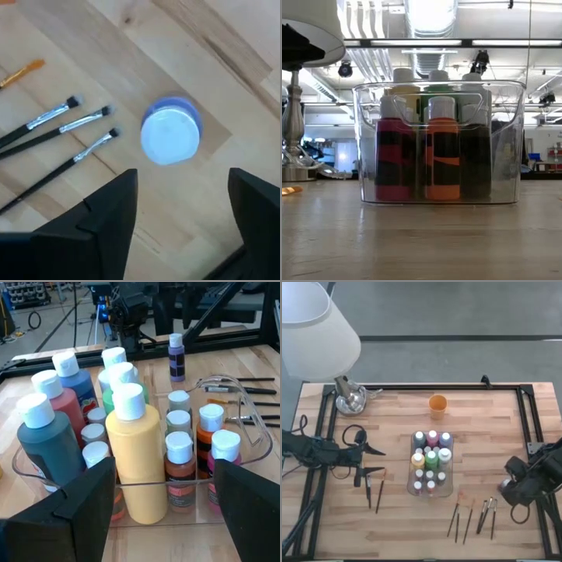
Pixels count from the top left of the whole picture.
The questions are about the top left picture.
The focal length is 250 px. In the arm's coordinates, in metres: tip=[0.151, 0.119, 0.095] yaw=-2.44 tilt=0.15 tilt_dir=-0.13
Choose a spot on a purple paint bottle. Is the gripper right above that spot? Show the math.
Purple paint bottle: at (170, 131)
Going straight down, the gripper lands at: (190, 128)
Error right in the image: about -0.009 m
Error up in the image: about 0.021 m
Image right, in the arm's axes = (cos(yaw), sin(yaw)) = (cos(-2.44), sin(-2.44)) = (-0.764, -0.645)
Image up, in the arm's axes = (-sin(yaw), cos(yaw)) = (0.645, -0.764)
Move = error right * image right + error up * image up = -0.009 * (-0.764, -0.645) + 0.021 * (0.645, -0.764) = (0.020, -0.010) m
New position = tip + move = (0.151, 0.119) + (0.020, -0.010) = (0.171, 0.109) m
Length of the move = sqrt(0.020^2 + (-0.010)^2) = 0.022 m
Lined up (within 0.02 m)? 0.022 >= 0.02, so no
